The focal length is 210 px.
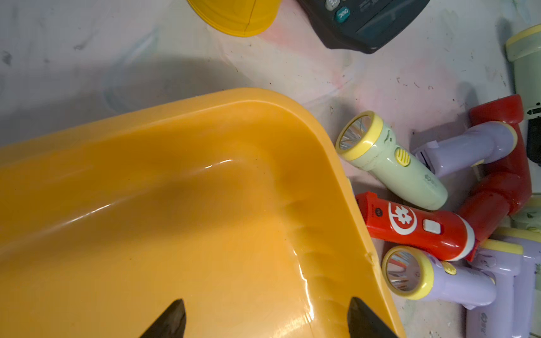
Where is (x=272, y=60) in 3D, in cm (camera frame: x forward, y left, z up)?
(20.6, -0.2, 9.5)

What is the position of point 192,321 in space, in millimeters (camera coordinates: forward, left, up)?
(153, 59, -107)

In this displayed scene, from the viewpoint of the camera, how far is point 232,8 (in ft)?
0.553

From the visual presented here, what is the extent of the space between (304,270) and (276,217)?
0.051 metres

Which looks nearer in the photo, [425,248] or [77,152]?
[77,152]

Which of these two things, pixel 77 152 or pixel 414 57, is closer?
pixel 77 152

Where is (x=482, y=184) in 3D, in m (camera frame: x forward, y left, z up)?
(0.275, -0.269, -0.018)

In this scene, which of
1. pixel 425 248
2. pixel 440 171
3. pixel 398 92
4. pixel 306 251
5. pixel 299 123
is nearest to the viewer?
pixel 299 123

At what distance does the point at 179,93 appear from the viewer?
17.2 cm

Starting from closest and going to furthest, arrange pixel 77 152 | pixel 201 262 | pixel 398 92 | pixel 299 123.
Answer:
pixel 77 152 → pixel 299 123 → pixel 201 262 → pixel 398 92

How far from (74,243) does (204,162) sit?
98 millimetres

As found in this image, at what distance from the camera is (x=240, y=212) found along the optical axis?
175mm

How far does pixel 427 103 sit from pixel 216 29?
264 millimetres

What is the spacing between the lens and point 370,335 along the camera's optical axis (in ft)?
0.229

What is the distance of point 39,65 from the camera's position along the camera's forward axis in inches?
5.68

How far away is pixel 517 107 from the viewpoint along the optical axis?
0.885 feet

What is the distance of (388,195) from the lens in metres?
0.237

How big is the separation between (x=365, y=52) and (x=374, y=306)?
0.198 meters

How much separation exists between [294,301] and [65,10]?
27.2 cm

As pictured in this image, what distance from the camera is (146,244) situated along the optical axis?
5.92 inches

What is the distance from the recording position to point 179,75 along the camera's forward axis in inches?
6.85

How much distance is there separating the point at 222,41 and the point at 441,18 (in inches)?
12.47
